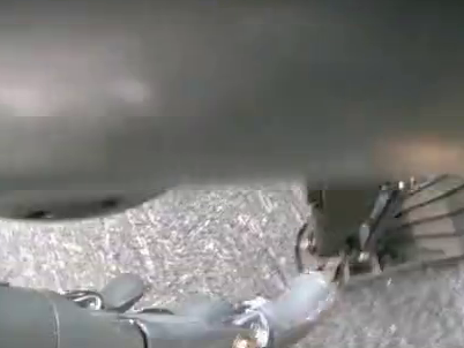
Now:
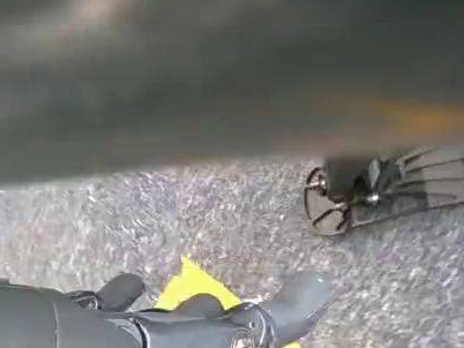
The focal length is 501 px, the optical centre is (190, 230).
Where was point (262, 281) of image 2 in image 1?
hidden
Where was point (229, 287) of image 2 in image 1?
hidden
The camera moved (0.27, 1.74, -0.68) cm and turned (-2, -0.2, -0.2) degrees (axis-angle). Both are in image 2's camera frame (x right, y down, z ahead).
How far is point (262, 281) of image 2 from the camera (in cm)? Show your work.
Same point in image 1: hidden, so can't triangulate
Depth ~ 75.5 cm
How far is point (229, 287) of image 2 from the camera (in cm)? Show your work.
Same point in image 1: hidden, so can't triangulate
Depth ~ 80.3 cm
